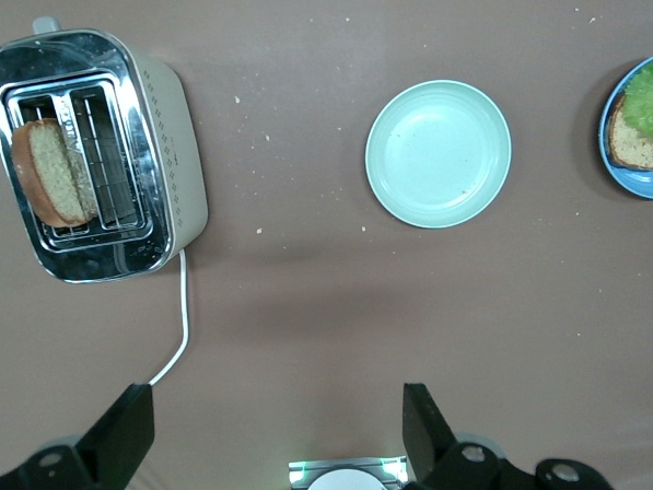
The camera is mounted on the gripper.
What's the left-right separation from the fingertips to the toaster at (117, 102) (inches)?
Compared with the fingertips, the toaster at (117, 102) sits off to the side by 6.8 inches to the left.
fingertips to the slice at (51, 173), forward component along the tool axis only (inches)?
Along the tool axis, the slice at (51, 173) sits beyond the tool tip by 9.4 inches.
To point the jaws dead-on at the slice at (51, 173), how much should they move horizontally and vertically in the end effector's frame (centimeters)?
To line the gripper up with the slice at (51, 173) in its own frame, it should move 22.8 centimeters to the left and 9.7 centimeters up.
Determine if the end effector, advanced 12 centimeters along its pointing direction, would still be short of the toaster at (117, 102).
Yep
